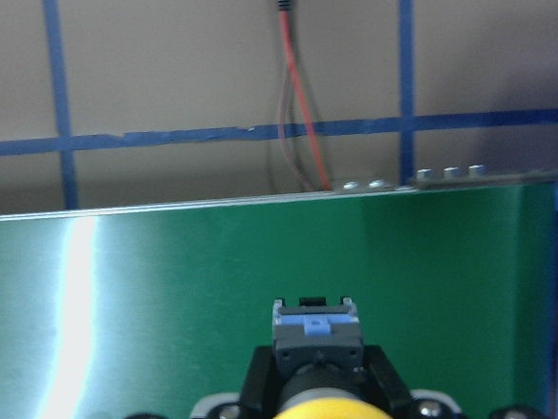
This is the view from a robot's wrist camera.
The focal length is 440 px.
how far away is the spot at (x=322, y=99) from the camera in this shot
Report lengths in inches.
11.9 inches.
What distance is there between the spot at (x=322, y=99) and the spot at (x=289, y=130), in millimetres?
30 millimetres.
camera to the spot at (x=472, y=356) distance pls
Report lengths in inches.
10.0 inches.
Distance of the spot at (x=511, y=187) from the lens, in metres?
0.239 metres.
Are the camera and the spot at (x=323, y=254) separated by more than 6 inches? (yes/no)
Yes.
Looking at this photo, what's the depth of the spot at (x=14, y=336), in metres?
0.258 metres.
